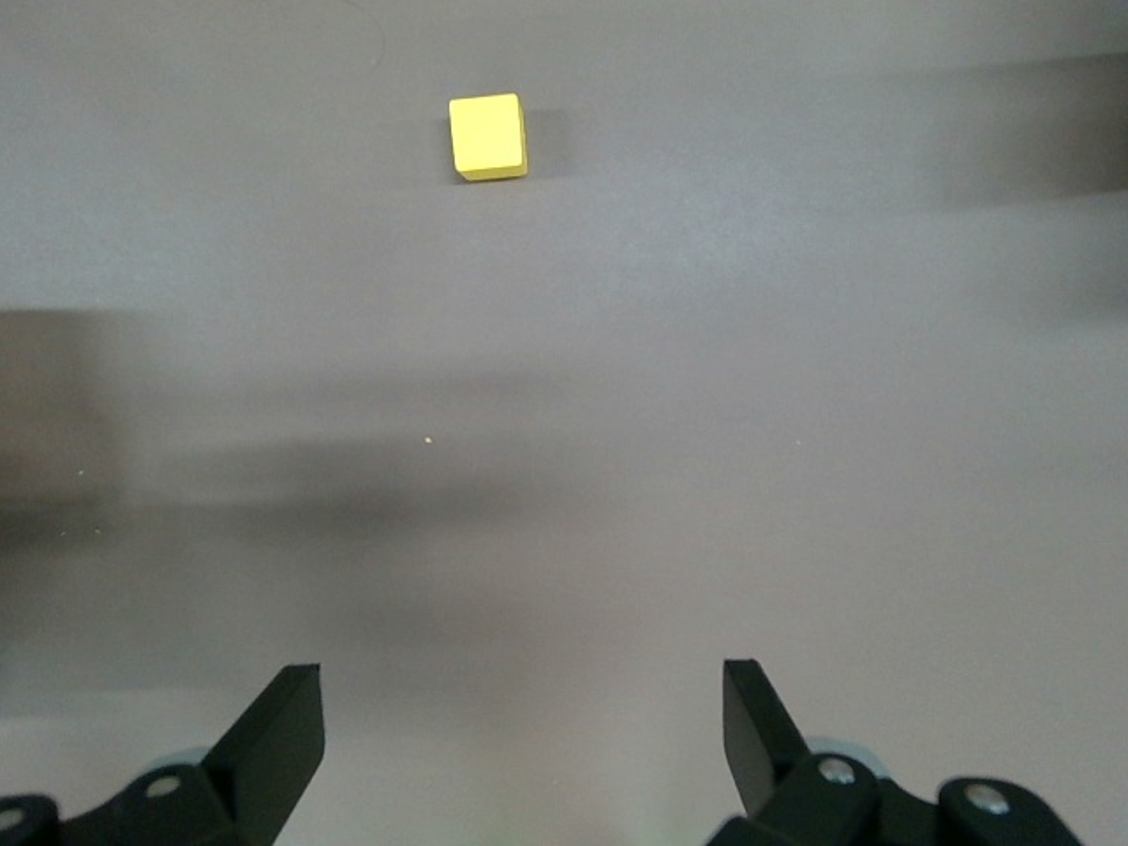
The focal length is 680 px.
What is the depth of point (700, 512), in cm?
58.6
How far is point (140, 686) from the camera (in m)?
0.638
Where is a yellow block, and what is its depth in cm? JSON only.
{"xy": [487, 124], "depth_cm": 48.5}
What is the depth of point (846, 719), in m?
0.617
